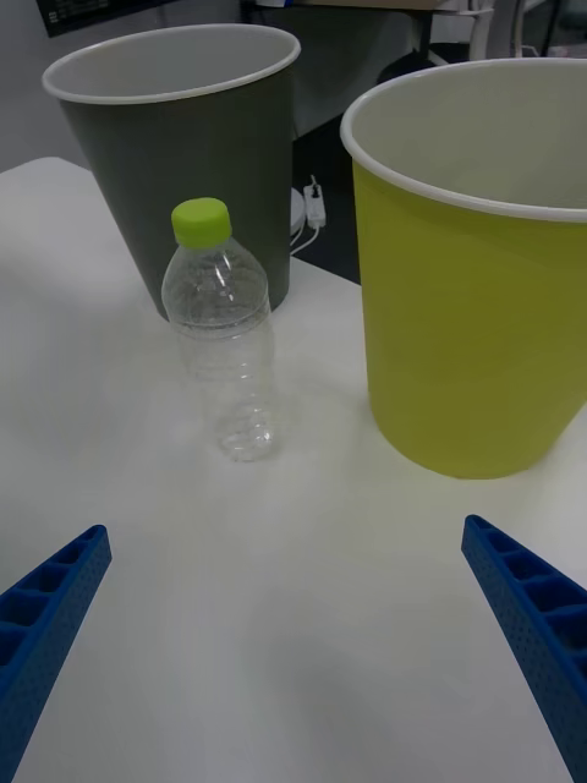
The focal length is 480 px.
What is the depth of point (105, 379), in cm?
47.3
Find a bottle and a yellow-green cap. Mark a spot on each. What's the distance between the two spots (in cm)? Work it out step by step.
Bottle: at (219, 302), depth ≈ 27.4 cm
Yellow-green cap: at (196, 222), depth ≈ 25.3 cm
Gap in the image plane ≈ 4.0 cm
Depth gap = 27.4 − 25.3 = 2.1 cm
Straight-line distance = √(gap in the image plane² + depth gap²) = √(4.0² + 2.1²) = 4.5 cm
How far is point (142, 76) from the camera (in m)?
0.466
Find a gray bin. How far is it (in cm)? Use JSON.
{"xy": [153, 124], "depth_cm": 33.5}
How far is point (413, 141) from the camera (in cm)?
32.8
